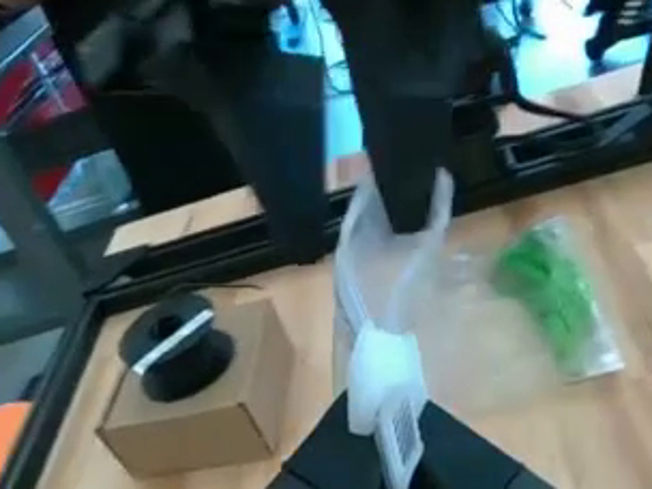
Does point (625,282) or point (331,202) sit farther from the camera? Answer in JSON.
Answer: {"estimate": "point (331,202)"}
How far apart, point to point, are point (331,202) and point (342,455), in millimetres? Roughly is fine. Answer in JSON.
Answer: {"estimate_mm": 577}
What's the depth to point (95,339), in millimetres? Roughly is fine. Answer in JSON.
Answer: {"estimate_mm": 628}
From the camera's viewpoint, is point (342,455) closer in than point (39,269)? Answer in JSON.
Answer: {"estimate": true}
